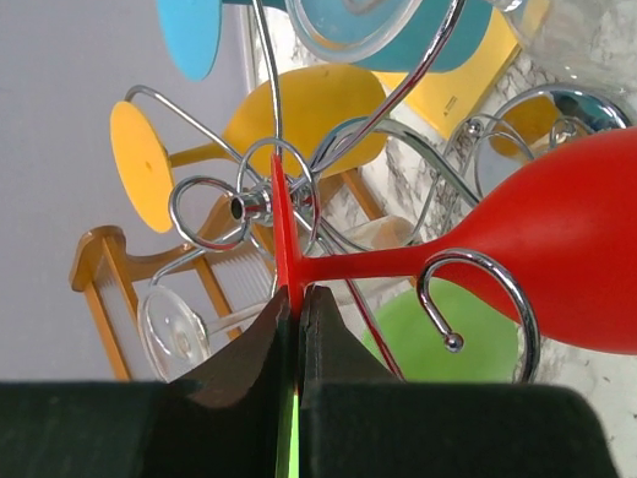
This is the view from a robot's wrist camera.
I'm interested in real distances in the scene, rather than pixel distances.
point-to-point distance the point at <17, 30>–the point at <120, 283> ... 339 millimetres
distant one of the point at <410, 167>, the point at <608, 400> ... The point at <410, 167>
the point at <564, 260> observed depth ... 139 millimetres
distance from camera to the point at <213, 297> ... 589 millimetres
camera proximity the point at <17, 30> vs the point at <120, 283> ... The point at <120, 283>
